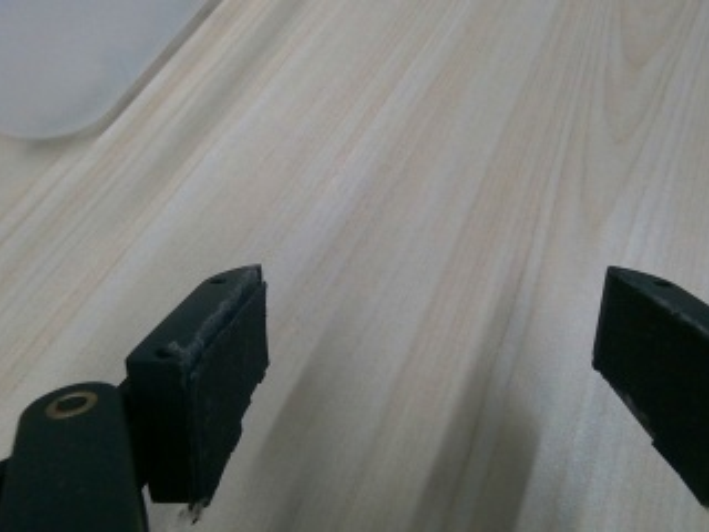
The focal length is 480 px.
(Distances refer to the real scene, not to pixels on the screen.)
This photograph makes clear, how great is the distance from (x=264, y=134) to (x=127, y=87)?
4.6cm

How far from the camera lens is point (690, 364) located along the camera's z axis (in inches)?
2.74

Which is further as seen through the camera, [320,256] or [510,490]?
[320,256]

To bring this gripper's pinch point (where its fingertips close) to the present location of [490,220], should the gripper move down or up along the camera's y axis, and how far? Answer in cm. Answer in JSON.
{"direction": "up", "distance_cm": 2.2}

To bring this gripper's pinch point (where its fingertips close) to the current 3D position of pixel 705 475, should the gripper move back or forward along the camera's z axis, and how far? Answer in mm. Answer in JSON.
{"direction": "back", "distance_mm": 45}

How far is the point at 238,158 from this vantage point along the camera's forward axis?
156 mm

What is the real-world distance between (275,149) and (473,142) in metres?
0.066

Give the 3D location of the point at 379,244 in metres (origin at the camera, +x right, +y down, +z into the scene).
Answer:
(0.008, -0.006, 0.142)

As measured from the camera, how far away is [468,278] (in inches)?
5.40

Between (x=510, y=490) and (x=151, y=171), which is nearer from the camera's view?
(x=510, y=490)

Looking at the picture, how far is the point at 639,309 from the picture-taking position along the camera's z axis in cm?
8.1

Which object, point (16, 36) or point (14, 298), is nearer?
point (14, 298)

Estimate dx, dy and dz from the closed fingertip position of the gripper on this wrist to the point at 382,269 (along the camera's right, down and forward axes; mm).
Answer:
(-10, -7, 26)

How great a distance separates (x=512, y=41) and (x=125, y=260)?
0.160 m

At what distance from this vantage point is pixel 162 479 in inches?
2.73

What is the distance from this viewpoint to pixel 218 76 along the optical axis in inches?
6.79

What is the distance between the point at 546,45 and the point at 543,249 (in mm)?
94

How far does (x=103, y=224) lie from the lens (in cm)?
14.4

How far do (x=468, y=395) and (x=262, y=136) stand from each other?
0.104 m

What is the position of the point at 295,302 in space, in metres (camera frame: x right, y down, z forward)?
(-0.016, 0.010, 0.133)

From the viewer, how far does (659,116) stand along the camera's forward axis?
168 millimetres

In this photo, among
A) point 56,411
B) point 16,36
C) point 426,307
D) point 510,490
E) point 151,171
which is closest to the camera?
point 56,411

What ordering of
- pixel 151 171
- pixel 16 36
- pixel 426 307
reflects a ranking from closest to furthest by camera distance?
pixel 426 307
pixel 151 171
pixel 16 36

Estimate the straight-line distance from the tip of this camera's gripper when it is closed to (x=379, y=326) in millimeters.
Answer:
23

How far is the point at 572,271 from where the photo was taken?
0.454 ft

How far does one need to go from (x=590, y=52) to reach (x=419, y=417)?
0.519 ft

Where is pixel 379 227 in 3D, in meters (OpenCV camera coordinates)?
(0.008, -0.012, 0.145)
